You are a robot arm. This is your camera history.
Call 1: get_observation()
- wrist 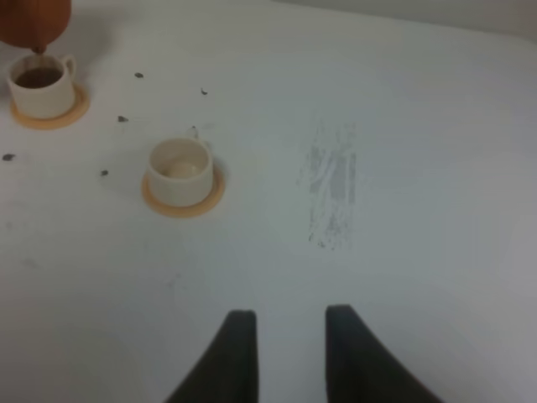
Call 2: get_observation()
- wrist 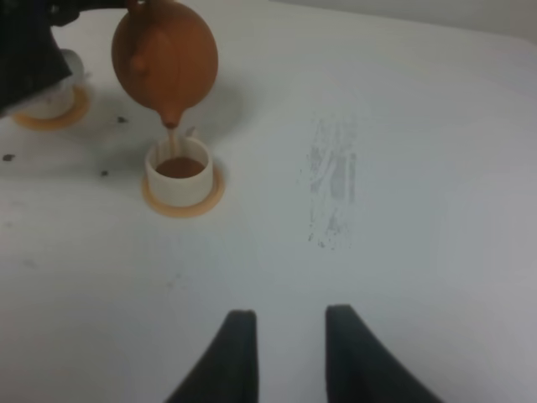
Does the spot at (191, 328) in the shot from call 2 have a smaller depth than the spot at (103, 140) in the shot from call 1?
yes
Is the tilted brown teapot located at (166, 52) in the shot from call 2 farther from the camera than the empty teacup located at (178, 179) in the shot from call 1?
no
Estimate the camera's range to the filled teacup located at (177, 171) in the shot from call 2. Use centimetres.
around 45.4 cm
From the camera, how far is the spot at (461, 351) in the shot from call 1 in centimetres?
around 11.3 cm
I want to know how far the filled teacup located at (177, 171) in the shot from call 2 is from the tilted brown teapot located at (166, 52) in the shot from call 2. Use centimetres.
around 12.5 cm
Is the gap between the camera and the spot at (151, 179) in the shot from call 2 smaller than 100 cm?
yes
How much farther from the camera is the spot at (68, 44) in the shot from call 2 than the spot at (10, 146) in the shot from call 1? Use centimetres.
11.2 cm
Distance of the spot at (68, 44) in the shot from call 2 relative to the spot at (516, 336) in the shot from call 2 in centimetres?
around 61.1 cm
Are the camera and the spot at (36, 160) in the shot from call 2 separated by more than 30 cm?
yes
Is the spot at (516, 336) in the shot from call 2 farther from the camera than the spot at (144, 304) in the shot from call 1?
no
